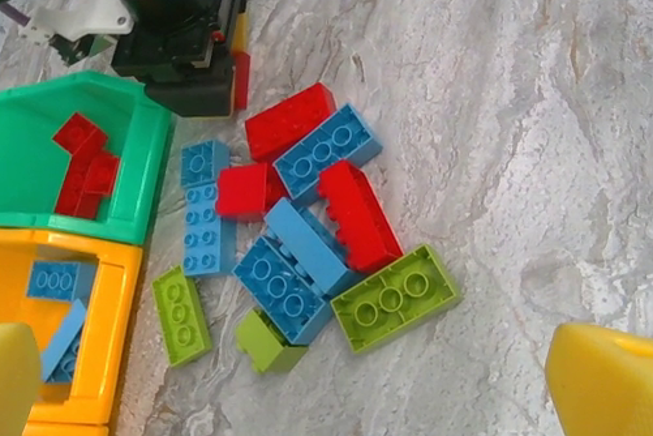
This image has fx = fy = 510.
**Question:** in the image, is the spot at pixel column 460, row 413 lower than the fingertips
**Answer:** yes

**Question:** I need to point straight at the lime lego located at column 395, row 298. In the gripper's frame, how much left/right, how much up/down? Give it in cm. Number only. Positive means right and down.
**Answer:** (5.8, 11.5)

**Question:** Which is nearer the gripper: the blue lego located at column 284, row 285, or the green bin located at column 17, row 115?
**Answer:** blue lego

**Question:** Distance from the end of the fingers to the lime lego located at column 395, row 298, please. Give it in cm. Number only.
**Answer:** 19.8

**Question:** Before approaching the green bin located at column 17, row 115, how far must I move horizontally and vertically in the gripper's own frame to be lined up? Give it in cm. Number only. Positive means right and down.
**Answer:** (-24.5, 8.8)

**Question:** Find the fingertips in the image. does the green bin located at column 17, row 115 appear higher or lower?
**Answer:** higher

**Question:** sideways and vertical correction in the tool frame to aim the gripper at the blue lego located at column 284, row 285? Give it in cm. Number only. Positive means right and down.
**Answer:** (-0.3, 12.8)

